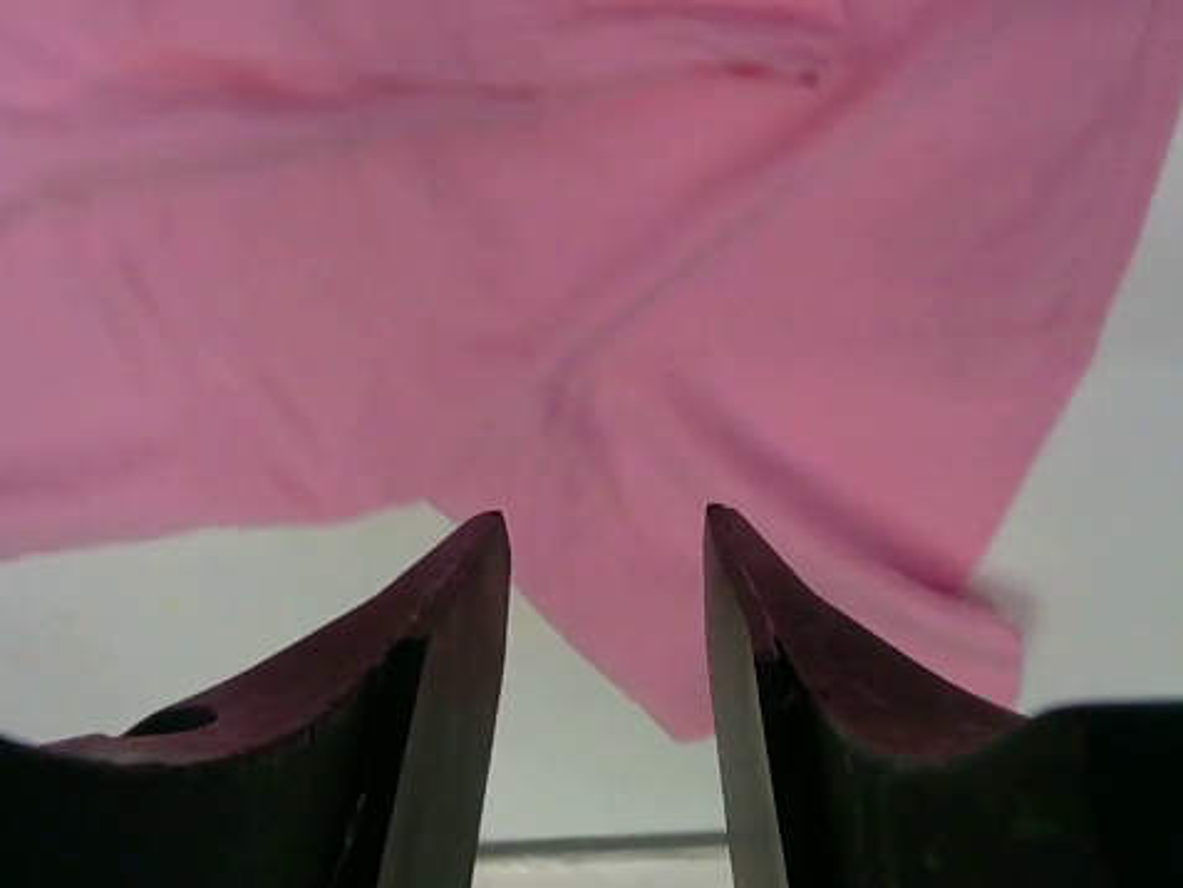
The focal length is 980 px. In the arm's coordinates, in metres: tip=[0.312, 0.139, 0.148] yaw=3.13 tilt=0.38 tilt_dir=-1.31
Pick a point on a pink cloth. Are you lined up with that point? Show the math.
Pink cloth: pixel (603, 167)
Going straight down, the gripper lands at: (668, 254)
Error right in the picture ≈ -0.015 m
Error up in the picture ≈ 0.023 m
Picture right, in the arm's axes = (cos(yaw), sin(yaw)) = (cos(3.13), sin(3.13)) = (-1.000, 0.012)
Picture up, in the arm's axes = (-sin(yaw), cos(yaw)) = (-0.012, -1.000)
Move = error right × picture right + error up × picture up = -0.015 × (-1.000, 0.012) + 0.023 × (-0.012, -1.000) = (0.015, -0.023) m
New position = tip + move = (0.312, 0.139) + (0.015, -0.023) = (0.327, 0.116) m
Distance to move = √(0.015² + (-0.023)²) = 0.027 m
Lined up (within 0.02 m)? 0.027 ≥ 0.02, so no
